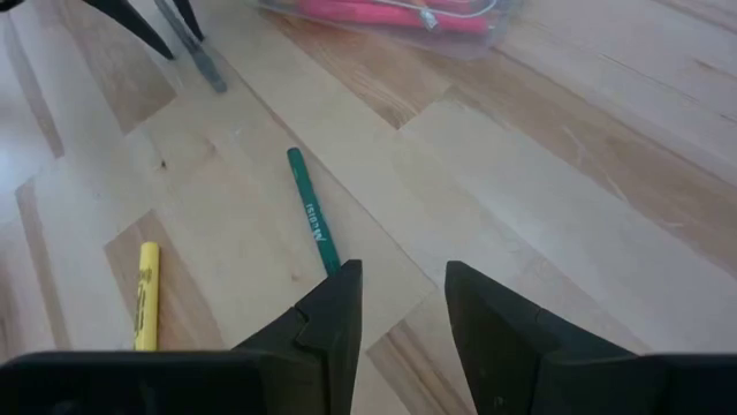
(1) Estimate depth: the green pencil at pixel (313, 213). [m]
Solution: 0.199 m
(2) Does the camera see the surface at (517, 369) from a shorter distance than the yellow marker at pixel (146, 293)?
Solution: yes
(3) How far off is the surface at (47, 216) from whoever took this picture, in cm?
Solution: 24.9 cm
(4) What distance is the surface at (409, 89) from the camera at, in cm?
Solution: 22.3 cm
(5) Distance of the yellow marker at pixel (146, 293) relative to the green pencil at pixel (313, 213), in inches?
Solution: 3.9 in
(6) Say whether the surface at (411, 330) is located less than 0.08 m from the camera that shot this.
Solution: no
